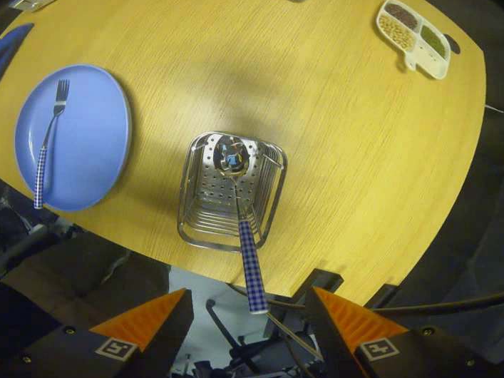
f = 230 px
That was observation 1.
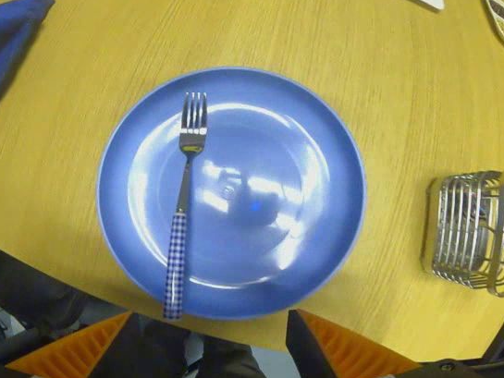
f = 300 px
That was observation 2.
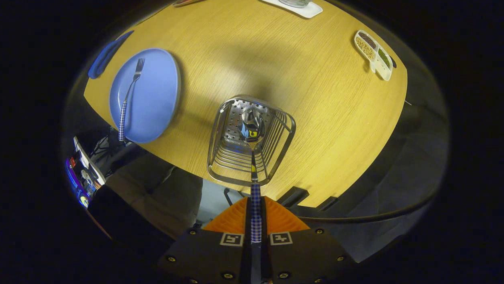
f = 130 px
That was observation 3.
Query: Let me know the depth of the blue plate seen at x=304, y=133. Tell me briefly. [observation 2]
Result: I'd estimate 24.1 centimetres.
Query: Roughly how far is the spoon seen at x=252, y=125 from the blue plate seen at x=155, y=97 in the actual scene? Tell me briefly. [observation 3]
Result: Around 19.1 centimetres, point to point.
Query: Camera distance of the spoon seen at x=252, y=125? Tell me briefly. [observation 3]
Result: About 19.0 centimetres.
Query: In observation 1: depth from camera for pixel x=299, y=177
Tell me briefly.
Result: Pixel x=299, y=177 sits about 27.9 centimetres away.
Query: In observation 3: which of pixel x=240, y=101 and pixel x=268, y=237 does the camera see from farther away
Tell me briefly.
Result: Pixel x=240, y=101 is the farther one.
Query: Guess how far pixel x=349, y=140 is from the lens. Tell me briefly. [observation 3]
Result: About 24.3 centimetres.
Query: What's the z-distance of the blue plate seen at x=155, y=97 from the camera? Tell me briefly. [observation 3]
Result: Looks like 18.2 centimetres.
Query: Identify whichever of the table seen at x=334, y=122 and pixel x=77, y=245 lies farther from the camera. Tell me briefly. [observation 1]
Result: Pixel x=77, y=245, by depth.
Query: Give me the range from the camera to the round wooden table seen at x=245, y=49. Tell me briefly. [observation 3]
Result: It's 16.4 centimetres away.
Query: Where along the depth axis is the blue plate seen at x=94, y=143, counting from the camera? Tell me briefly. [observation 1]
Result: 24.0 centimetres, roughly.
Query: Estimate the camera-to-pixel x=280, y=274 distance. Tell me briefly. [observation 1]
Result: Maybe 31.2 centimetres.
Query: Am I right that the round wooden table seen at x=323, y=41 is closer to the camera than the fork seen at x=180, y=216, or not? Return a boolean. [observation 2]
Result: false
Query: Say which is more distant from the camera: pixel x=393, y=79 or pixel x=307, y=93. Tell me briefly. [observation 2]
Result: Pixel x=393, y=79 is more distant.
